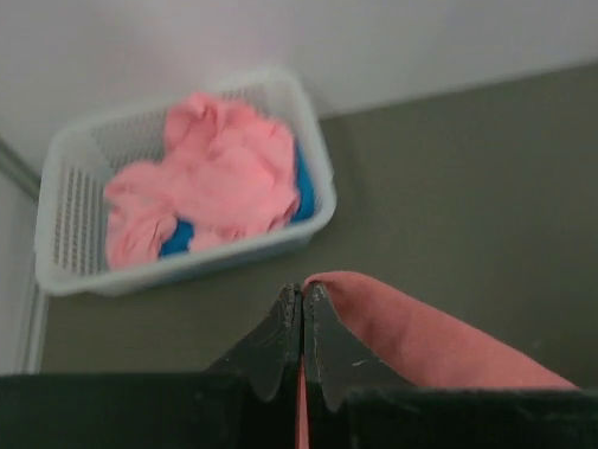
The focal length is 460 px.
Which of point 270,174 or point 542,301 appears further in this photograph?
point 270,174

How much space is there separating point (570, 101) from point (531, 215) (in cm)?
21.4

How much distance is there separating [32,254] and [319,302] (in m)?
0.720

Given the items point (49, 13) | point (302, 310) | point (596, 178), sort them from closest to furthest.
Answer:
point (302, 310), point (49, 13), point (596, 178)

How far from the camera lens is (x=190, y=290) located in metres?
0.597

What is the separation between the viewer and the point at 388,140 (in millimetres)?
680

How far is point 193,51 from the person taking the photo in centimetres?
59.5

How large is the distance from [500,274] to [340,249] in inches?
7.69

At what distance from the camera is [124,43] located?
0.569 meters

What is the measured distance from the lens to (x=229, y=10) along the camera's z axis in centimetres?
55.4

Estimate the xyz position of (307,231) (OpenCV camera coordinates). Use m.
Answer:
(0.009, 0.008, 0.508)

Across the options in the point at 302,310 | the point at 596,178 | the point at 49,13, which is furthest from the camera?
the point at 596,178

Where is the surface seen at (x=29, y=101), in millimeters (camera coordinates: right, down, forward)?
(-360, -164, 617)

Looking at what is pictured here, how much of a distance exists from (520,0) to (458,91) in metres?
0.146

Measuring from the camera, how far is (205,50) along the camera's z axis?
0.596m

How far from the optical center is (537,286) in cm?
53.6

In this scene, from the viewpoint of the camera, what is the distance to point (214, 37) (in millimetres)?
581

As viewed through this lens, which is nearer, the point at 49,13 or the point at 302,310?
the point at 302,310

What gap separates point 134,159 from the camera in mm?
689

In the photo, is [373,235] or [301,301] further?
[373,235]

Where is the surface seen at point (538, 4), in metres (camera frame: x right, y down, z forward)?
(0.316, -0.290, 0.609)

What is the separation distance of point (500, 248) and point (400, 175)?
0.536 feet

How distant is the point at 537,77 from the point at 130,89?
597 mm
